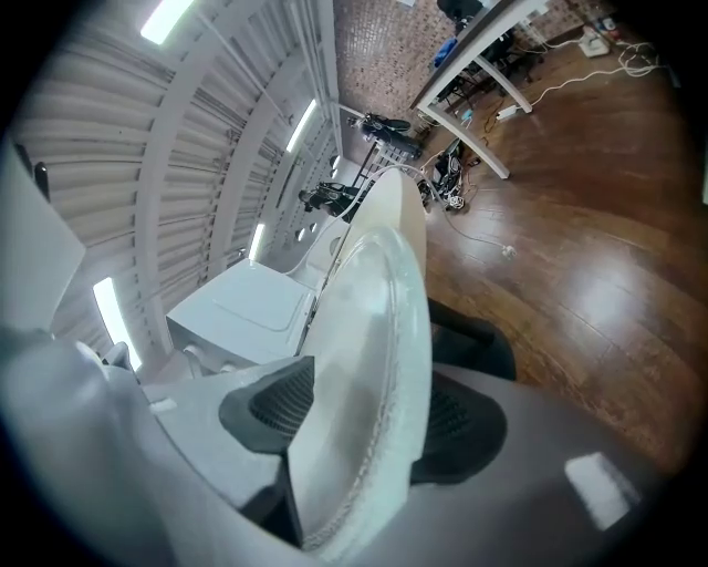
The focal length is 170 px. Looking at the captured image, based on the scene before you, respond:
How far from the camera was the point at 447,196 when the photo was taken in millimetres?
1209

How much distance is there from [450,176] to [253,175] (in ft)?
11.153

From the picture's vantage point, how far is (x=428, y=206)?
154.6cm

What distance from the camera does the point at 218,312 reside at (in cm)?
23.3

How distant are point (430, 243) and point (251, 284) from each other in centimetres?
131.9

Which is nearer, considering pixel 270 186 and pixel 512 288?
pixel 512 288

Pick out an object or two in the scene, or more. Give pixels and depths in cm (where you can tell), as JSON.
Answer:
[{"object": "plate", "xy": [376, 333]}, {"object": "microwave", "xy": [249, 305], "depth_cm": 28.6}]

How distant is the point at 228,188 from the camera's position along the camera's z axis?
2.011 m

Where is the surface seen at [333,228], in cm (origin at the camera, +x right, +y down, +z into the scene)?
(-8.0, -16.1, 51.3)

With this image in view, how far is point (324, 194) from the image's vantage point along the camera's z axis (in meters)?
2.039

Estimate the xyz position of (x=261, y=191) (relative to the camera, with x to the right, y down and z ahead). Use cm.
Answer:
(-220.3, -200.0, 321.0)

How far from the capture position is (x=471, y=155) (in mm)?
1051

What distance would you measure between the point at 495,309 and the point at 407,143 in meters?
3.239

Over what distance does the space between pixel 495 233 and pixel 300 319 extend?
973 millimetres

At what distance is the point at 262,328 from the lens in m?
0.262

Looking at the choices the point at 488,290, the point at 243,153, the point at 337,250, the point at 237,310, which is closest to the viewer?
the point at 237,310

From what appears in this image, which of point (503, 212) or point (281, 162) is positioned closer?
point (503, 212)

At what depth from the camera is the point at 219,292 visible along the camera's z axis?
26.7cm
